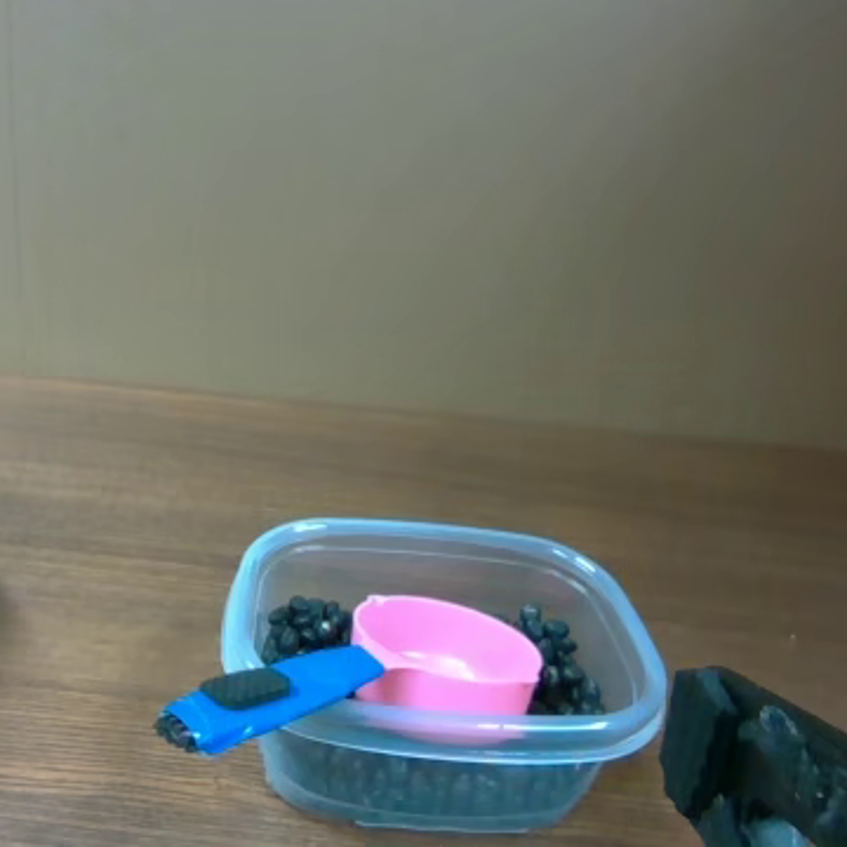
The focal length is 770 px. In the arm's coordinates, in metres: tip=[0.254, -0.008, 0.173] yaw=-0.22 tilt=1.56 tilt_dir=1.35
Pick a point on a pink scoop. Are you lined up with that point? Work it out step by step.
Pink scoop: pixel (450, 652)
Going straight down, the gripper lands: below the image
Error right in the image ≈ 0.068 m
Error up in the image ≈ 0.180 m
Image right, in the arm's axes = (cos(yaw), sin(yaw)) = (cos(-0.22), sin(-0.22)) = (0.976, -0.218)
Image up, in the arm's axes = (-sin(yaw), cos(yaw)) = (0.218, 0.976)
Move = error right × image right + error up × image up = 0.068 × (0.976, -0.218) + 0.180 × (0.218, 0.976) = (0.106, 0.161) m
New position = tip + move = (0.254, -0.008) + (0.106, 0.161) = (0.360, 0.153) m
Length of the move = √(0.106² + 0.161²) = 0.193 m
Lined up (within 0.02 m)? 0.193 ≥ 0.02, so no
